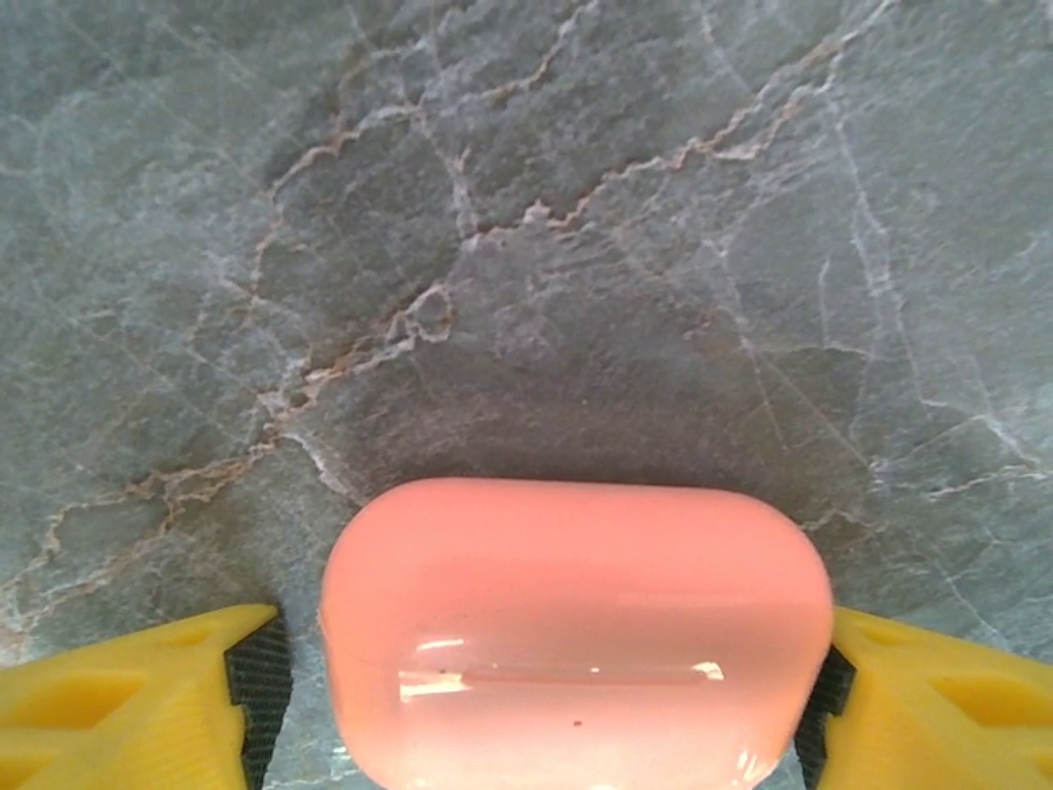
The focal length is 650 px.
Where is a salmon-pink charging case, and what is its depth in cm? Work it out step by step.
Location: (528, 634)
Edges: (323, 634), (830, 634)
Span in pixels = 830 − 323 = 507 px
True span ≈ 5.8 cm
Distance from the camera = focal length × true span ÷ span in pixels = 650 × 5.8 ÷ 507 = 7.4 cm
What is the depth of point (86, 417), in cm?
7.8
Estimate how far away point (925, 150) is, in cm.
6.7
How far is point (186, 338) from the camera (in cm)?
7.4
